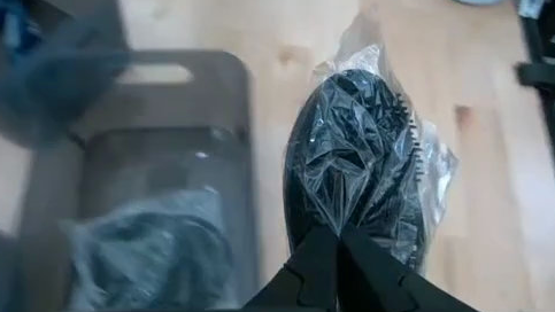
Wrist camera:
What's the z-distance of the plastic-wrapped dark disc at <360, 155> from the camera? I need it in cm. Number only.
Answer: 11.9
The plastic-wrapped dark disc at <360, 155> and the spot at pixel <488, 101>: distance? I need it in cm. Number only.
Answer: 30.4
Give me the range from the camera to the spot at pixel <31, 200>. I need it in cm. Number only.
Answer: 28.5
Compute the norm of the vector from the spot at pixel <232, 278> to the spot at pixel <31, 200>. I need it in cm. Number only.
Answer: 16.2
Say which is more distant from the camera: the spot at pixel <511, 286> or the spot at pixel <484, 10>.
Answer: spot at pixel <484, 10>
